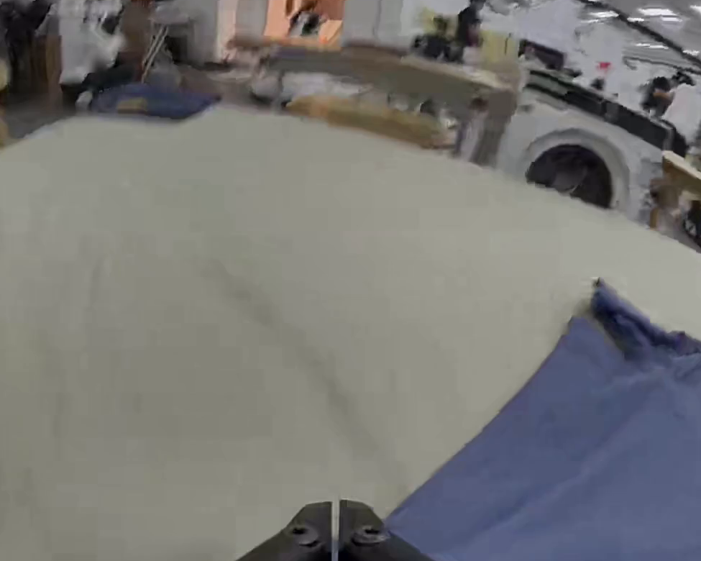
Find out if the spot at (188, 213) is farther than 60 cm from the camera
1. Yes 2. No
2
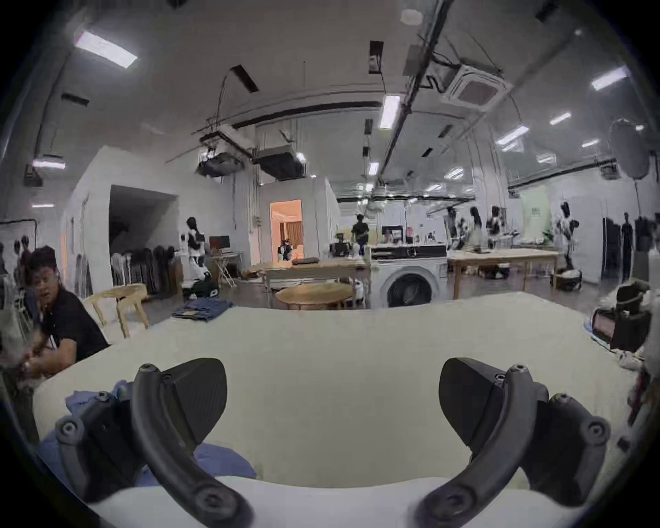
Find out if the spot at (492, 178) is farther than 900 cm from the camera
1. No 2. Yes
1
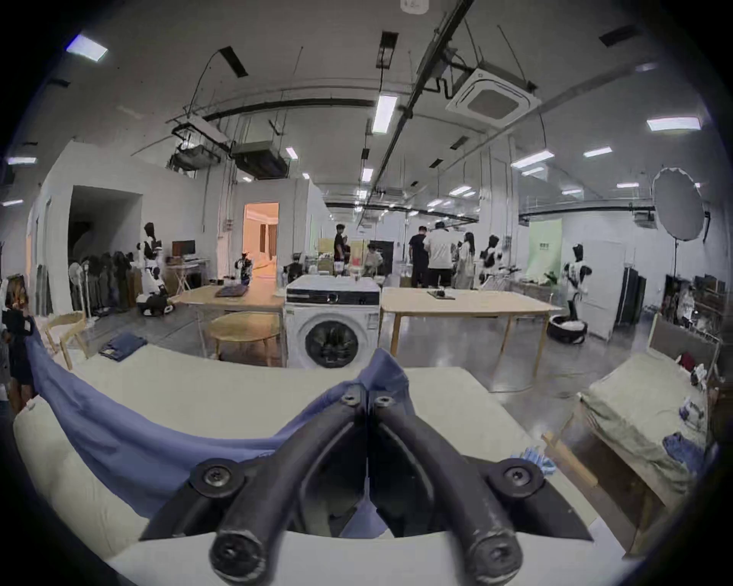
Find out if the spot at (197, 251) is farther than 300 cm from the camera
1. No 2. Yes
2
